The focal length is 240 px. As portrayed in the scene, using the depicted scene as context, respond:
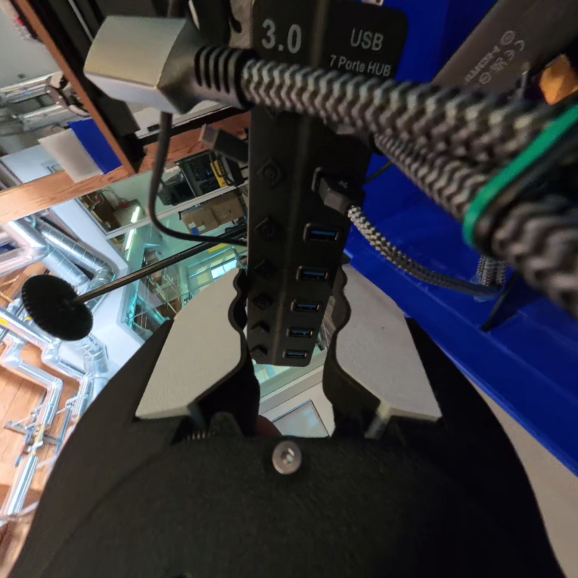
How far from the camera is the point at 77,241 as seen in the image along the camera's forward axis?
10.491 ft

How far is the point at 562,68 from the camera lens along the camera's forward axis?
11.2cm

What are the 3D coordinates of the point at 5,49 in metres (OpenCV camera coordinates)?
(-3.009, -2.545, 2.577)

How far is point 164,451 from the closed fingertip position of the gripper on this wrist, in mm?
106

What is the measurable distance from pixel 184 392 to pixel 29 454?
10.090ft

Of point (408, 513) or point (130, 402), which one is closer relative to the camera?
point (408, 513)

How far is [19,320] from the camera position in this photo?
2.130 meters

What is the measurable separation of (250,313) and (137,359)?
0.210ft

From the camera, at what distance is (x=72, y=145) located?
3.387 ft

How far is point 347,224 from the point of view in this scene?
0.343ft

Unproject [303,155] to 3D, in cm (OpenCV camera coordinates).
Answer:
(0.5, -4.8, 8.7)

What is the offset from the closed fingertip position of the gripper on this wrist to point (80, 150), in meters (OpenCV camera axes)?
(-0.906, -0.592, 0.911)

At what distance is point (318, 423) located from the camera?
4482 millimetres

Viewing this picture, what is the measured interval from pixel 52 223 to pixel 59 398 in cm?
210.3

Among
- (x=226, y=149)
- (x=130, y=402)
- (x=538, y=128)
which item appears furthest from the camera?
(x=226, y=149)

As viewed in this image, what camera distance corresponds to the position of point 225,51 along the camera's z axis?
0.207 feet

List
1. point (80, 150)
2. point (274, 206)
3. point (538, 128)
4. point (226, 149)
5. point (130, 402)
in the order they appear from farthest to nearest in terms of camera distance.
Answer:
point (80, 150)
point (226, 149)
point (274, 206)
point (130, 402)
point (538, 128)

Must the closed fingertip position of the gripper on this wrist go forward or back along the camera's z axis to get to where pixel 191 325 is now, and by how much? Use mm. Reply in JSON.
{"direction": "back", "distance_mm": 56}

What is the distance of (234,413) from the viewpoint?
0.074 meters

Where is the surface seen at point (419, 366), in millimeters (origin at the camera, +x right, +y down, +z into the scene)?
(39, 23, 72)

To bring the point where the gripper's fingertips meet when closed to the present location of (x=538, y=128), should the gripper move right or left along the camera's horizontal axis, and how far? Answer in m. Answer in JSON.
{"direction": "right", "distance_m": 0.036}

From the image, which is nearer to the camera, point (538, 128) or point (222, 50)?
point (538, 128)

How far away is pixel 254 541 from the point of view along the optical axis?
39mm

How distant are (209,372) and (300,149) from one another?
0.262 feet

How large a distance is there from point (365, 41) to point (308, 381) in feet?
16.871

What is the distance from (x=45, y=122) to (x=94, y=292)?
3.064 meters

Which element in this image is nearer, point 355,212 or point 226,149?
point 355,212
